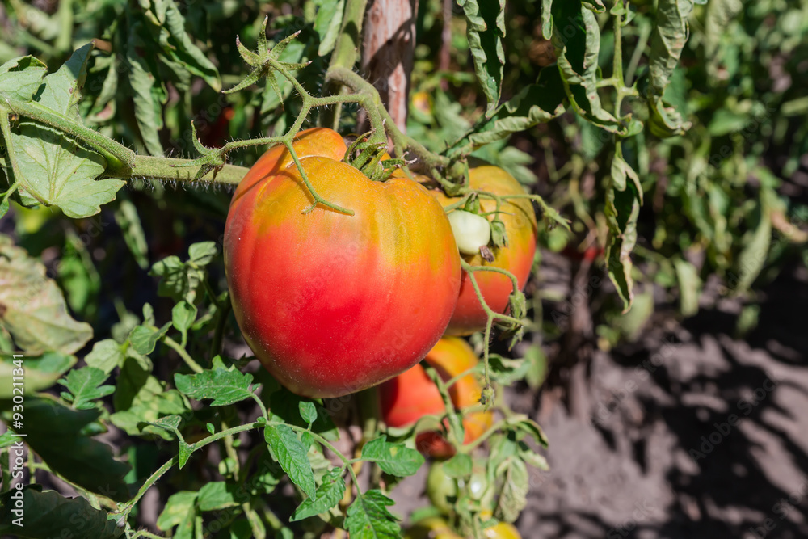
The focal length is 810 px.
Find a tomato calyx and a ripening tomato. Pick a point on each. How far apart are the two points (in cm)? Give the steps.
Tomato calyx: pixel (372, 158), depth ≈ 33.4 cm
Ripening tomato: pixel (338, 269), depth ≈ 30.9 cm
Offset across the image ≈ 4.7 cm
Depth offset = 33.4 - 30.9 = 2.5 cm
Straight-line distance = √(offset across the image² + depth offset²) = √(4.7² + 2.5²) = 5.3 cm
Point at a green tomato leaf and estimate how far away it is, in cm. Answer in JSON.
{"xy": [58, 151], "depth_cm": 31.4}
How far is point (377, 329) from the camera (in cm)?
32.3
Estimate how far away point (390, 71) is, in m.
0.42
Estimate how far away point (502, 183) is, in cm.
39.9
